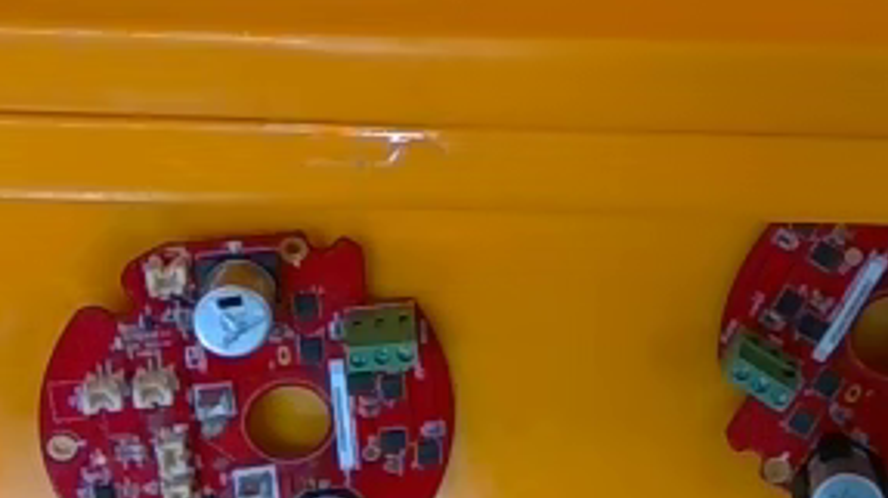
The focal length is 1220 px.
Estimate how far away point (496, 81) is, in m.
0.194
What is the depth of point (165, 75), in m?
0.194
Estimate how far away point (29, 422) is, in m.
0.283
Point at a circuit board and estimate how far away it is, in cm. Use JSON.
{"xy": [177, 425], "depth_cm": 27.0}
